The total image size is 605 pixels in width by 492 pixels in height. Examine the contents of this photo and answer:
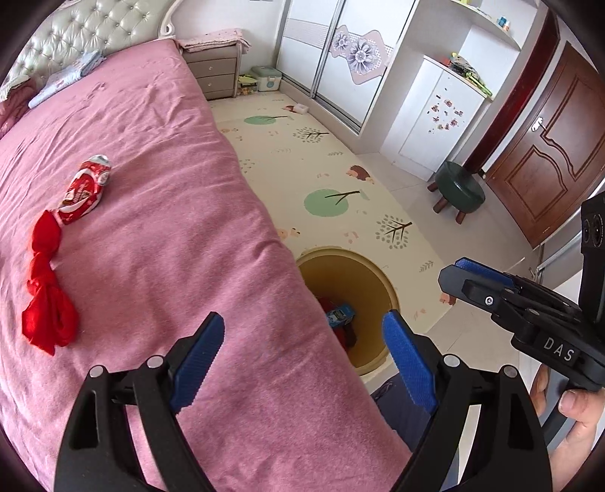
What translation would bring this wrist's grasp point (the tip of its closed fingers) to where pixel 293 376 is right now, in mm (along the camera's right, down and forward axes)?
(-7, 53, 18)

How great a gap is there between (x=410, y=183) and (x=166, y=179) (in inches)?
53.57

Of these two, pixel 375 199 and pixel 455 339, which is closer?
pixel 455 339

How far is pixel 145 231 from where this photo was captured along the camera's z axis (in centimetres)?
18.7

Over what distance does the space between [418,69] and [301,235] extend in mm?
1113

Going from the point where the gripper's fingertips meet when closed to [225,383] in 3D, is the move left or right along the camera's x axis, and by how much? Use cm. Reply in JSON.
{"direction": "left", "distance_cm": 5.3}

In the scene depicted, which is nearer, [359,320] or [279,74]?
[359,320]

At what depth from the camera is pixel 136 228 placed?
185 millimetres

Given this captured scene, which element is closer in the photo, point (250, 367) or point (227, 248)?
point (250, 367)

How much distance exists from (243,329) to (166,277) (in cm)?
8.1

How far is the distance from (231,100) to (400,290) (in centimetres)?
163.4

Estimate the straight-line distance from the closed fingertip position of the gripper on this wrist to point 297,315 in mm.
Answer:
52

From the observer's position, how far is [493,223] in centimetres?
139.7

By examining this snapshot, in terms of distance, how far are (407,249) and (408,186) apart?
0.497 meters

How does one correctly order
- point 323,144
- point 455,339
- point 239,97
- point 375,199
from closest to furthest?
point 455,339 < point 375,199 < point 323,144 < point 239,97

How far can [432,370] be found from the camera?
6.8 cm

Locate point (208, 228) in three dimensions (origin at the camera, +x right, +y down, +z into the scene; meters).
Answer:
(-0.091, -0.024, 0.209)

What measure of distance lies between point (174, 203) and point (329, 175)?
983 millimetres

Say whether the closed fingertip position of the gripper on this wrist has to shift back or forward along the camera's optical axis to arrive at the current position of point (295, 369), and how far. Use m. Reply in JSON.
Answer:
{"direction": "forward", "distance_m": 0.021}

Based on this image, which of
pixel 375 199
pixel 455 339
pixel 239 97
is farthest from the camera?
pixel 239 97

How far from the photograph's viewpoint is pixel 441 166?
117.8 cm

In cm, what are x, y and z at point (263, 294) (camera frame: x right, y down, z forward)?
(-3.2, 3.3, 18.2)

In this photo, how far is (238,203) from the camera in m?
0.241

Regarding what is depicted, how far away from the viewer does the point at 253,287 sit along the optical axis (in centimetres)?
18.4

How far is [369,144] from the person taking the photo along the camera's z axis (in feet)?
4.127

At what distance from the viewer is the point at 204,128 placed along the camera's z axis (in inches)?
12.04

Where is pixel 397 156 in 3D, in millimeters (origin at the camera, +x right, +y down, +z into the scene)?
(580, -598, 1276)
